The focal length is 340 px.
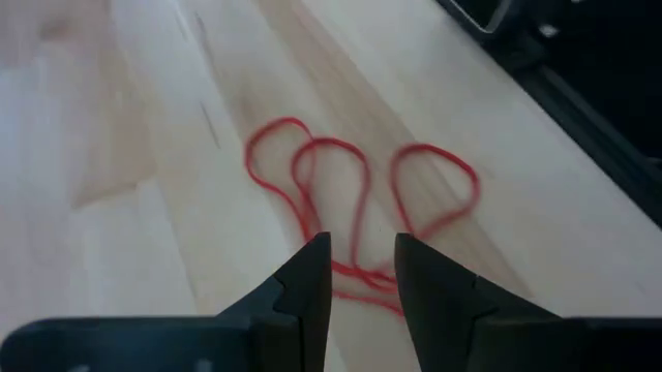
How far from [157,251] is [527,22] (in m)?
0.215

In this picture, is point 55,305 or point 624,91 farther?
point 624,91

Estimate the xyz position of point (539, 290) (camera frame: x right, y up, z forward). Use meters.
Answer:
(0.082, -0.041, 0.133)

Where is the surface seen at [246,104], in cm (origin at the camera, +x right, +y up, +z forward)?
(-4.7, 4.6, 18.2)

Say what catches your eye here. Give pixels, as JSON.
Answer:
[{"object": "red rubber bands", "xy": [365, 195]}]

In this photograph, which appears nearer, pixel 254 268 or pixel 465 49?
pixel 254 268

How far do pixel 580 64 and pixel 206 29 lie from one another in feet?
0.707

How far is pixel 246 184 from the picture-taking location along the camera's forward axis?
0.162 metres

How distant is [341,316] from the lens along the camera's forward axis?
135 mm

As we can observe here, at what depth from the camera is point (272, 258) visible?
14.7 centimetres

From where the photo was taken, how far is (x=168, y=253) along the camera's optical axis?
5.96 inches

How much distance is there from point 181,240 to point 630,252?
7.58 inches

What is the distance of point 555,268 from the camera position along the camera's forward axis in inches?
5.34

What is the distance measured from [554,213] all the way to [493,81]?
0.247ft

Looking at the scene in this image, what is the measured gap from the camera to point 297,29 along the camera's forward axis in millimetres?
202

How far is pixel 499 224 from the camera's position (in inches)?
5.70

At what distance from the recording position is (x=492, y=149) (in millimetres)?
160
